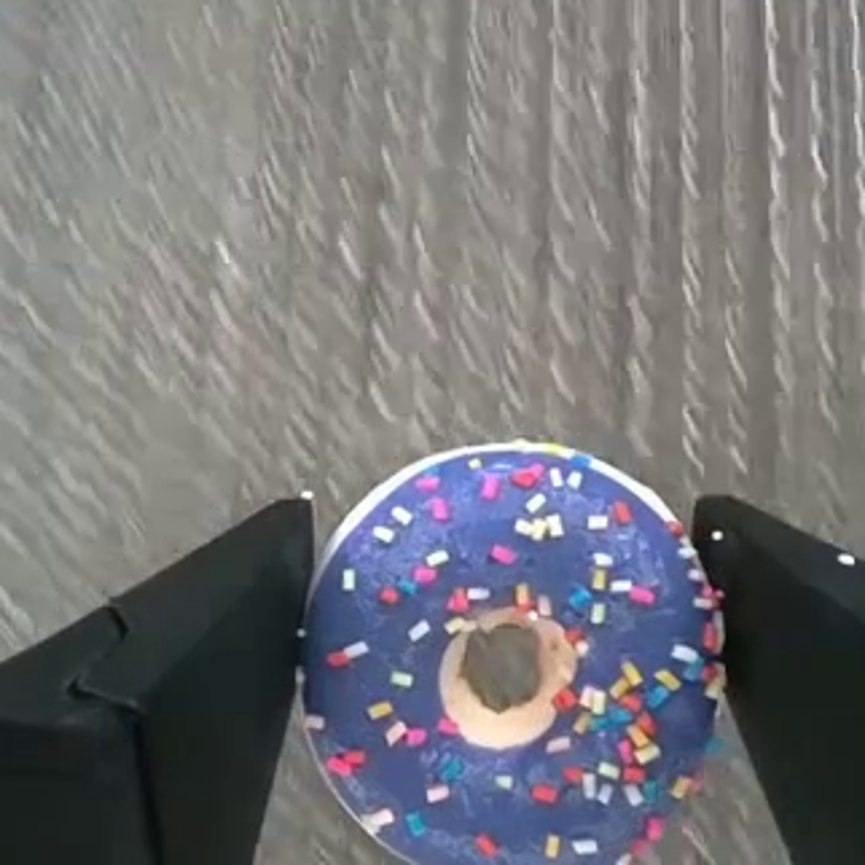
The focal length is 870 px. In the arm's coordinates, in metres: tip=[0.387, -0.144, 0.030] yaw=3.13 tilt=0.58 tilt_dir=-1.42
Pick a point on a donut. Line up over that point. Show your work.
Donut: pixel (517, 619)
Going straight down, the gripper lands at: (511, 543)
Offset right in the picture ≈ 0.000 m
Offset up in the picture ≈ -0.008 m
Picture right, in the arm's axes = (cos(yaw), sin(yaw)) = (cos(3.13), sin(3.13)) = (-1.000, 0.012)
Picture up, in the arm's axes = (-sin(yaw), cos(yaw)) = (-0.012, -1.000)
Move = offset right × picture right + offset up × picture up = 0.000 × (-1.000, 0.012) + (-0.008) × (-0.012, -1.000) = (0.000, 0.008) m
Goal = tip + move = (0.387, -0.144) + (0.000, 0.008) = (0.387, -0.136) m
Distance to move = √(0.000² + 0.008²) = 0.008 m
Already lined up (within 0.02 m)? 0.008 < 0.02, so yes
